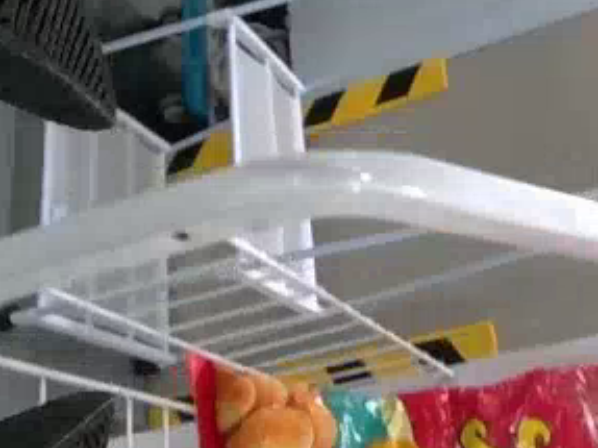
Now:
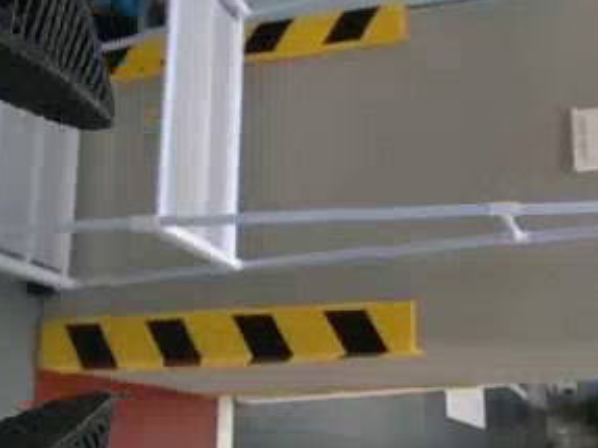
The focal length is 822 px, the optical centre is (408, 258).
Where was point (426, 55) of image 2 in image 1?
[469, 95]
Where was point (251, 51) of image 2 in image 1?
[310, 123]
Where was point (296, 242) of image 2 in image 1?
[373, 285]
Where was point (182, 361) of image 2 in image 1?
hidden
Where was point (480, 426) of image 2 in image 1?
out of view
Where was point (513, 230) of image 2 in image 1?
hidden
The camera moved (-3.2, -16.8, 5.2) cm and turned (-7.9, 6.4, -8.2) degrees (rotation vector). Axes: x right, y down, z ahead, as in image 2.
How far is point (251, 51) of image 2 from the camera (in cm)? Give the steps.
In image 1: (310, 123)
Lens distortion: small
Corrected for the turn = (310, 123) rotated by (7.9, -6.4, 8.2) degrees = (240, -21)
Shift in y = -21 - 51 = -72 px
Pixels from centre = -21 - 258 = -279 px
Depth = (focal length * move down - pixels from centre * move ahead) / shift = (822 * (-16.8) - (-279) * 5.2) / (-72) = (-13809.6 - (-1450.8)) / (-72) = -12358.8 / (-72) = 171.6 cm
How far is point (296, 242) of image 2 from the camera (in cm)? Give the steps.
In image 1: (373, 285)
Lens distortion: small
Corrected for the turn = (373, 285) rotated by (7.9, -6.4, 8.2) degrees = (285, 159)
Shift in y = 159 - 242 = -83 px
Pixels from centre = 159 - 258 = -99 px
Depth = (focal length * move down - pixels from centre * move ahead) / shift = (822 * (-16.8) - (-99) * 5.2) / (-83) = (-13809.6 - (-514.8)) / (-83) = -13294.8 / (-83) = 160.2 cm
